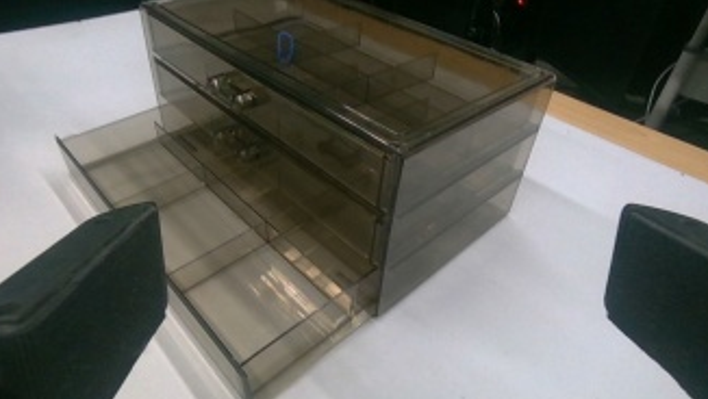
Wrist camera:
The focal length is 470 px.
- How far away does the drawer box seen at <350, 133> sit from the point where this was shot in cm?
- 20.0 cm
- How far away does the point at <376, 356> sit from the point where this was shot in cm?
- 23.5 cm
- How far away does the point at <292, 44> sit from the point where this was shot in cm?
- 32.5 cm
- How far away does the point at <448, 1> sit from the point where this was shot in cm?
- 162.5 cm
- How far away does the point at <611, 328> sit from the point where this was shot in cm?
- 26.0 cm
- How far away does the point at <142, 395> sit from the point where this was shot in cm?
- 20.9 cm
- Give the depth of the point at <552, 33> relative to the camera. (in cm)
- 187.8 cm
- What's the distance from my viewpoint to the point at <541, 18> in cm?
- 190.4 cm
